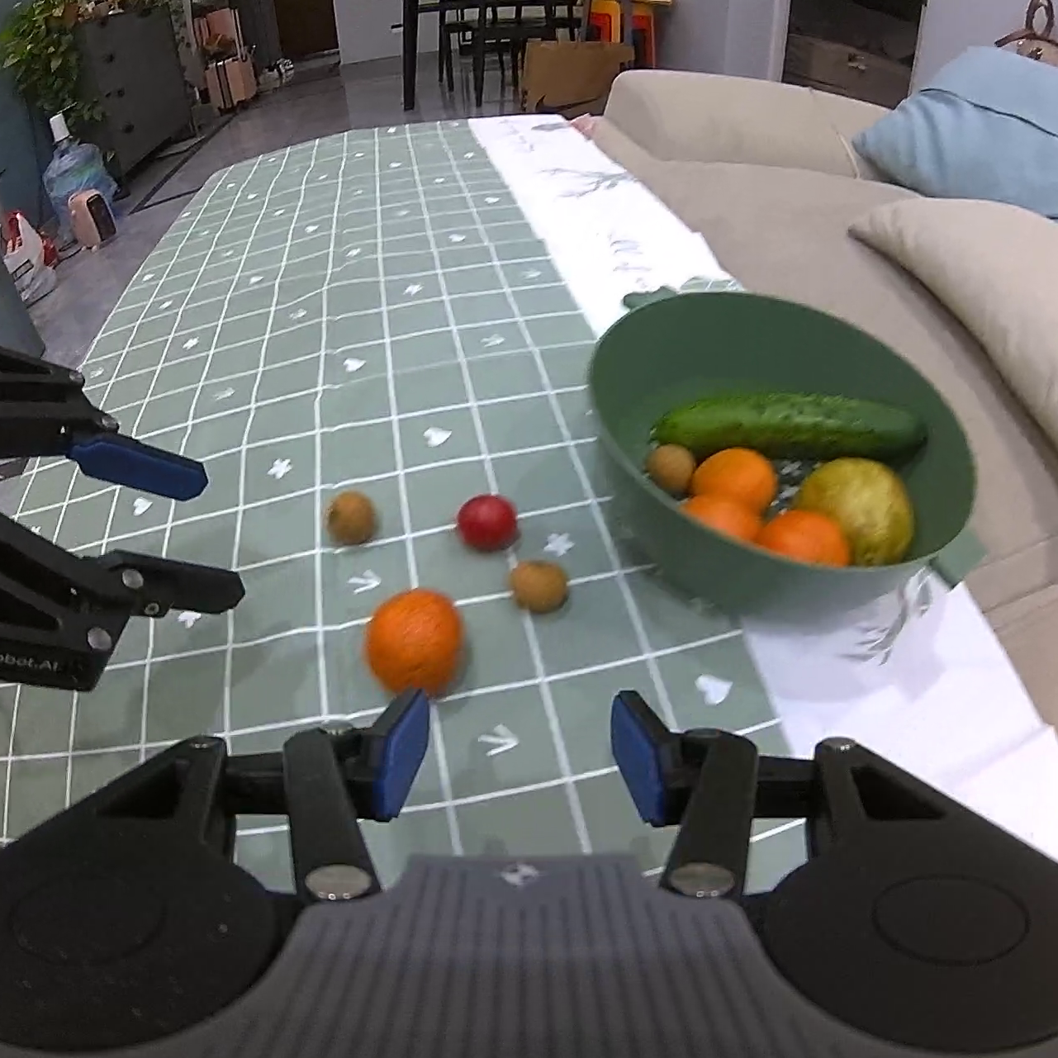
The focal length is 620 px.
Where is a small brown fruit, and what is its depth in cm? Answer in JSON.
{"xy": [670, 467], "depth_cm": 31.4}
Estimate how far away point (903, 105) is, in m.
0.674
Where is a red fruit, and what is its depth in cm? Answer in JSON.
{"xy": [486, 523], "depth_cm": 30.0}
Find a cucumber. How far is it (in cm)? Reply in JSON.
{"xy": [788, 426], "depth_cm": 29.6}
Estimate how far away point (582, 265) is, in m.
0.492
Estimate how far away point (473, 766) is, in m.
0.248
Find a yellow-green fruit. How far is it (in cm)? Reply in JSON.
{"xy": [858, 509], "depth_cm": 25.1}
